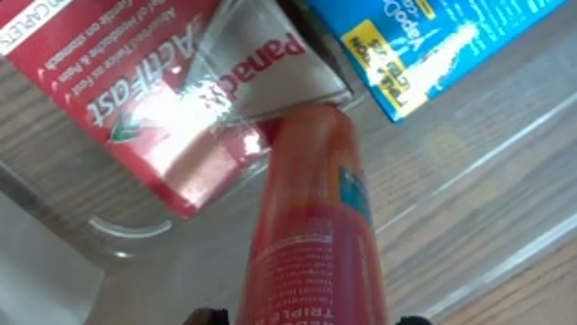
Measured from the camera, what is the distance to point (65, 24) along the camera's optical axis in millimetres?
167

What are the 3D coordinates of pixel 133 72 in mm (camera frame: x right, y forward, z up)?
(-45, 174, 26)

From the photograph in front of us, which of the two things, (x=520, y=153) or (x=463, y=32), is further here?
(x=520, y=153)

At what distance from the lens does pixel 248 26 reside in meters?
0.17

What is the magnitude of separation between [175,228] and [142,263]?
22 mm

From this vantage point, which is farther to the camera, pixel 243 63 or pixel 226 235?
pixel 226 235

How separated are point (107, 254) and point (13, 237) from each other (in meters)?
0.04

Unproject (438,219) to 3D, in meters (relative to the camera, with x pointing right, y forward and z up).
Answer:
(0.063, 0.253, -0.024)

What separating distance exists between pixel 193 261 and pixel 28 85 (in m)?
0.10

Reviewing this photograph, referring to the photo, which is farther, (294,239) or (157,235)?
(157,235)

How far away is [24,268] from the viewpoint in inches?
9.08

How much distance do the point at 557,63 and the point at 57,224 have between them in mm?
204

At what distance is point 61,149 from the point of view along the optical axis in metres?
0.23

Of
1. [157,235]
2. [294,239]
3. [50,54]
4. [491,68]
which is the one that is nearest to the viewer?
[294,239]

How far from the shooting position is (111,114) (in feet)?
0.59

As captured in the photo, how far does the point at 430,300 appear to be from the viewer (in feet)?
0.90

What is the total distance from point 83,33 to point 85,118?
2.6 cm

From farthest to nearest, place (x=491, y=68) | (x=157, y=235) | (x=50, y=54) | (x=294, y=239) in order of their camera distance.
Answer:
(x=157, y=235) > (x=491, y=68) > (x=50, y=54) > (x=294, y=239)

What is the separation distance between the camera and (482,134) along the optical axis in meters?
0.23

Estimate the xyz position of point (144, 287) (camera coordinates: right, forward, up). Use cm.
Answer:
(-6.1, 25.9, -5.3)

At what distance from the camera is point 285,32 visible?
0.562 feet

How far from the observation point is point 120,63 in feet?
0.57

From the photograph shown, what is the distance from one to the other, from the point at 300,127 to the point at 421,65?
1.73 inches
